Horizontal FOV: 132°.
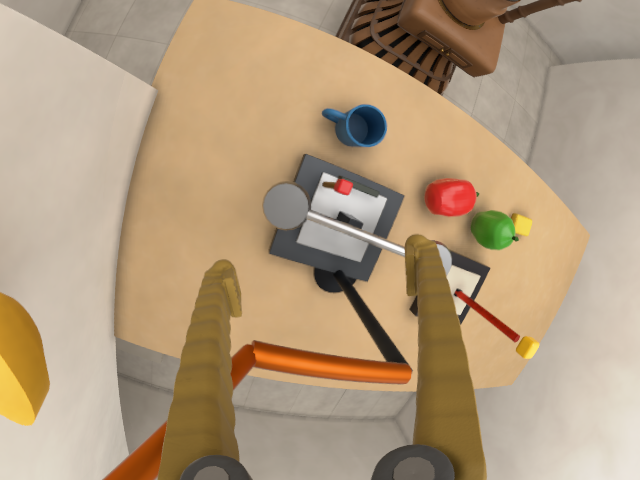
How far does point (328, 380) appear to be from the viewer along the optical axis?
687 mm

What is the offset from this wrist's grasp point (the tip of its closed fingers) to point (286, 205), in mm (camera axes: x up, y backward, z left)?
(76, -177, 50)

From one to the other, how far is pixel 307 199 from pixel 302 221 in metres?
0.034

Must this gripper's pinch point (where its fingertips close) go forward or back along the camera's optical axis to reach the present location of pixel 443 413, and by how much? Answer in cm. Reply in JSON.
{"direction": "back", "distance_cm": 17.2}

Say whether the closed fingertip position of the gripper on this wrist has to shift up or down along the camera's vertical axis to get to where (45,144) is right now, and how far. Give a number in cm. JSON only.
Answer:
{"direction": "up", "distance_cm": 12.4}

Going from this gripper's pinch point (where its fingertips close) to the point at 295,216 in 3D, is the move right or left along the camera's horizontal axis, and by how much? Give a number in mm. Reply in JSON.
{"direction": "left", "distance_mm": 37}

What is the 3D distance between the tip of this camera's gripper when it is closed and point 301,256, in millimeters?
307

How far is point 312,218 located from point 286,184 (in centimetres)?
6.4

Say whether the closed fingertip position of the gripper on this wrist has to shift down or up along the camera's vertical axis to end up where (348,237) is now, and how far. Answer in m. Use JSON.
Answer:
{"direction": "up", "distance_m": 0.030}

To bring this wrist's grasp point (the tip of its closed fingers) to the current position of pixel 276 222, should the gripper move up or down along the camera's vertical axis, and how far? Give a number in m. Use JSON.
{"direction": "up", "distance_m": 0.051}

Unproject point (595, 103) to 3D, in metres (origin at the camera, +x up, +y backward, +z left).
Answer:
(0.929, -1.050, -1.875)

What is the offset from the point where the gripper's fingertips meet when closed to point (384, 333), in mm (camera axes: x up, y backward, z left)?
(-102, -123, -87)

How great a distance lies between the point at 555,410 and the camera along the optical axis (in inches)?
36.86

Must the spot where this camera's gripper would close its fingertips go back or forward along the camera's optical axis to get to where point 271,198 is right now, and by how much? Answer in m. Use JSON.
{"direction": "forward", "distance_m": 0.176}

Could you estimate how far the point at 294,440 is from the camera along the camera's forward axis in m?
1.626

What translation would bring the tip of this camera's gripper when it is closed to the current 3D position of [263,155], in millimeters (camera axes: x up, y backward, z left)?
(181, -258, 105)

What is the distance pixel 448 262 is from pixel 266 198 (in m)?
0.306

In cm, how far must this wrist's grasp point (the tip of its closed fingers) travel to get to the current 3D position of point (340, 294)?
39.3

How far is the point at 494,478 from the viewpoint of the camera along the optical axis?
1036 millimetres

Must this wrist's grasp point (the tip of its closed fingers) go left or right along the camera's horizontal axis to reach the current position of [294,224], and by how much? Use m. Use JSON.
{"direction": "left", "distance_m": 0.039}
